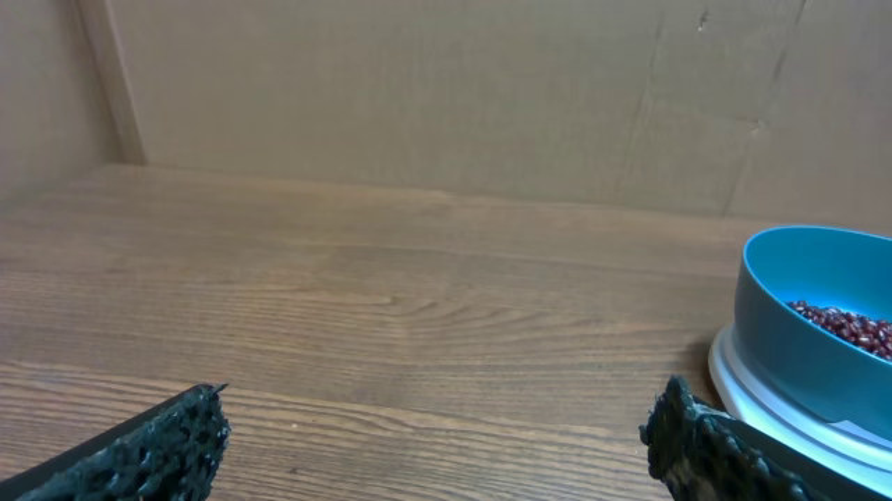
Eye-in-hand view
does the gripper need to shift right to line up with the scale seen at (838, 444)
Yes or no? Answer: Yes
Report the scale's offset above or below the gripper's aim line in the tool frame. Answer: 13.7 cm down
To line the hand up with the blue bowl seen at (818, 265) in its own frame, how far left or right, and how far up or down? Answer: 27.9 cm to the right, then 8.5 cm down
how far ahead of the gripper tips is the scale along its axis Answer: 10.9 cm
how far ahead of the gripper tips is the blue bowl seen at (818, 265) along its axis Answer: 22.7 cm
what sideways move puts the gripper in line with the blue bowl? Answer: 27.9 cm to the right
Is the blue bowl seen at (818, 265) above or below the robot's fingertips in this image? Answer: Above
